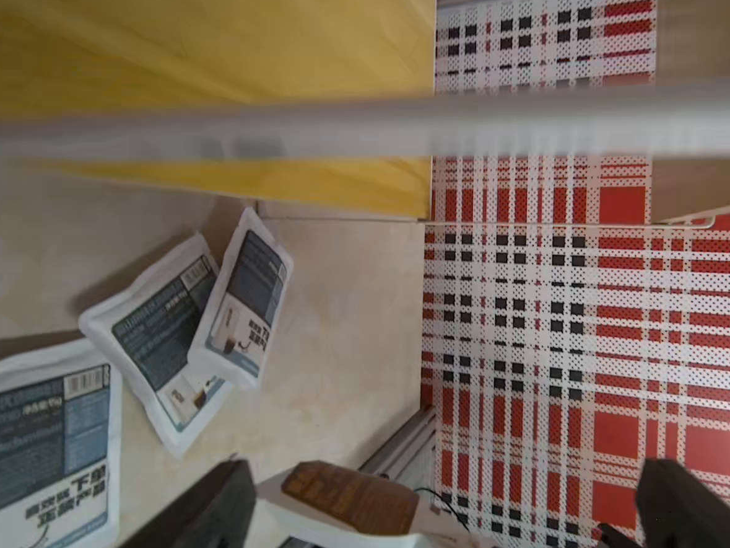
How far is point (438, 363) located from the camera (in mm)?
811

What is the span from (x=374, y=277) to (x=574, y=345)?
14.80 inches

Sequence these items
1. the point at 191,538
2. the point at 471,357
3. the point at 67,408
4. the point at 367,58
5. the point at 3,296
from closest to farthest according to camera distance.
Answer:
the point at 191,538 → the point at 367,58 → the point at 3,296 → the point at 67,408 → the point at 471,357

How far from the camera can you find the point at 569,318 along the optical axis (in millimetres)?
677

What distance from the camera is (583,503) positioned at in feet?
2.267

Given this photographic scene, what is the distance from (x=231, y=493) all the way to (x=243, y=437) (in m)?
0.327

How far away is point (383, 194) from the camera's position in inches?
10.16

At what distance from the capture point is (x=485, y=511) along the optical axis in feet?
2.576

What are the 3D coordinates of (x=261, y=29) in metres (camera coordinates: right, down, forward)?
(-0.038, -0.088, 0.165)

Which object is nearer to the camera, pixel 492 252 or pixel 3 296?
pixel 3 296

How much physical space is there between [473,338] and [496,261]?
0.473 feet

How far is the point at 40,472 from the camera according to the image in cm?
26.7

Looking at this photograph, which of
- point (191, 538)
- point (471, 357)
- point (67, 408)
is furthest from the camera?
point (471, 357)

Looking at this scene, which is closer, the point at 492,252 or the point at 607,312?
the point at 607,312

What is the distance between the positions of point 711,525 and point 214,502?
93 millimetres

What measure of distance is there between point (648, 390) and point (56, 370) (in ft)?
2.408

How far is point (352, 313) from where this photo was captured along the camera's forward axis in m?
0.545

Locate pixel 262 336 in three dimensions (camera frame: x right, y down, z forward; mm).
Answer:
(-83, 49, 386)

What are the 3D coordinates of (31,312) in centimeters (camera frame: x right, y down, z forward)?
(-17.5, 1.8, 26.6)

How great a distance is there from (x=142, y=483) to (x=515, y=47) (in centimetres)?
75.1

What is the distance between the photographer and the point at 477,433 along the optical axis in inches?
30.77

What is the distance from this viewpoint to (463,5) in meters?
0.729

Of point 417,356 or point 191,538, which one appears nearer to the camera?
point 191,538
